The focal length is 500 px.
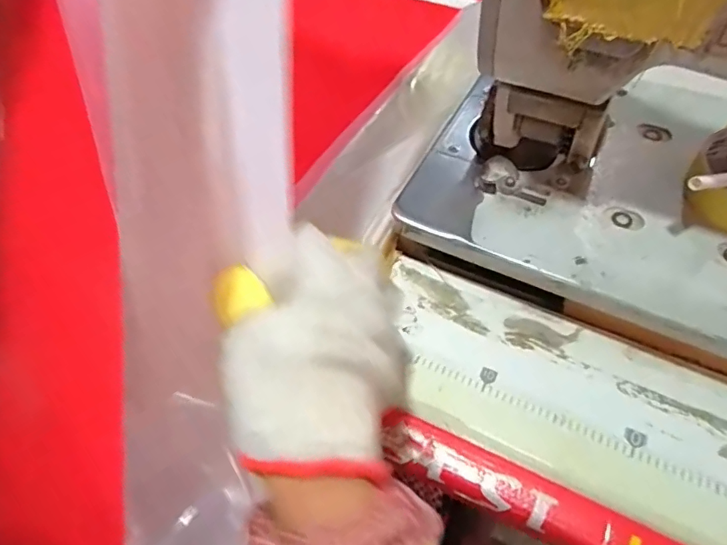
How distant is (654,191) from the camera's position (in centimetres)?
36.1

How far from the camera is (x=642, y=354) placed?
344 mm

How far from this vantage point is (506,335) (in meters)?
0.364

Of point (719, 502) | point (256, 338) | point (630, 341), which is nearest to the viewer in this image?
point (256, 338)

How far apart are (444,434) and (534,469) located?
0.194 ft

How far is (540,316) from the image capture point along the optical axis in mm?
370

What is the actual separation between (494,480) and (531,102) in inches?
9.64

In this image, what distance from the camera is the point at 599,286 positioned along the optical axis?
0.320 meters

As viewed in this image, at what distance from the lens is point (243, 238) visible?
0.807 feet

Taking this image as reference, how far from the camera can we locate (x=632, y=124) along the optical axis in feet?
1.319

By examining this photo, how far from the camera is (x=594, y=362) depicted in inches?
13.59

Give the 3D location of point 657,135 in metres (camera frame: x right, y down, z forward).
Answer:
(0.240, -0.112, 0.393)

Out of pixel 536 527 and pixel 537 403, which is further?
pixel 537 403

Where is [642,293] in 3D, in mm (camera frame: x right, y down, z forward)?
(180, 14, 312)

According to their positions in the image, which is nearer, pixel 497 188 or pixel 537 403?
pixel 537 403

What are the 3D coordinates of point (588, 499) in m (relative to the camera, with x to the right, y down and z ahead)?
(0.136, 0.137, 0.293)

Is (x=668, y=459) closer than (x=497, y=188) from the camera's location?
Yes

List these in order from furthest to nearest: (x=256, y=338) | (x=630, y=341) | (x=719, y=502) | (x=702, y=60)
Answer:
1. (x=630, y=341)
2. (x=719, y=502)
3. (x=702, y=60)
4. (x=256, y=338)

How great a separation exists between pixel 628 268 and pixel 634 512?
15.1 centimetres

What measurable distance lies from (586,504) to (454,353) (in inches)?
4.92

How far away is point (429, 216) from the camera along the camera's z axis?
37.3 cm

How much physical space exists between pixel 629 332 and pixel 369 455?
24.5cm

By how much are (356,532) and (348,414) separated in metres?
0.042
